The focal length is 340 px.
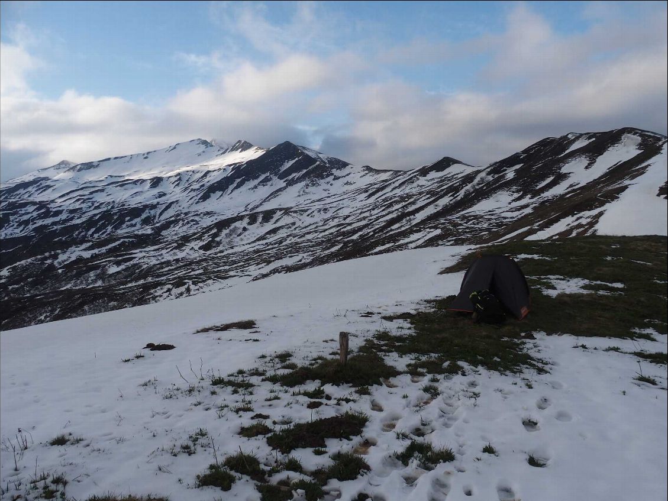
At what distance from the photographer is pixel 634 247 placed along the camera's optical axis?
965 inches

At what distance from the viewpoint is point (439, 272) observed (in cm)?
2729

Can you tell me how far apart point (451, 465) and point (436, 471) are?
0.35 meters

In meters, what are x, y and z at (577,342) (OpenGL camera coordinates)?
(8.91, -3.39, -12.42)

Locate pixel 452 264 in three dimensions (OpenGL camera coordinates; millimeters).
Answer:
(10105, -1192, -28889)

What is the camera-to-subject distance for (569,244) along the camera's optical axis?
85.7 ft

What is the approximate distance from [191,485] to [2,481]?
120 inches

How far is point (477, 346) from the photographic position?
1190 cm

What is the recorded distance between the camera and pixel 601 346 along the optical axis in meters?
12.0

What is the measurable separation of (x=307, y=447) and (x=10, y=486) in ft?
15.2

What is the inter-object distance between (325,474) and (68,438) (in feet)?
16.6

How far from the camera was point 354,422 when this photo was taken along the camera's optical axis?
23.4 ft

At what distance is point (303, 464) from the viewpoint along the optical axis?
5.84m

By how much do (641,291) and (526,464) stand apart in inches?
633

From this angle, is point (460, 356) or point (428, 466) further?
point (460, 356)

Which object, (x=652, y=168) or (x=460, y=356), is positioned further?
(x=652, y=168)

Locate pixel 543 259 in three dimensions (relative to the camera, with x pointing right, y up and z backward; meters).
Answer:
(14.41, -0.68, -23.38)

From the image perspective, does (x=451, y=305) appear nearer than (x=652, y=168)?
Yes

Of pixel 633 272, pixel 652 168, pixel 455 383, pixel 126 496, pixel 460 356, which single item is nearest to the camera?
pixel 126 496

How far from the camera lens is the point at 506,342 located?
40.9 ft

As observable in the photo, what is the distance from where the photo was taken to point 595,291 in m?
17.3

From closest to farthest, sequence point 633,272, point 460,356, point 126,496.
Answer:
point 126,496, point 460,356, point 633,272

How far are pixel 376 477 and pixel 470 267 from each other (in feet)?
43.3
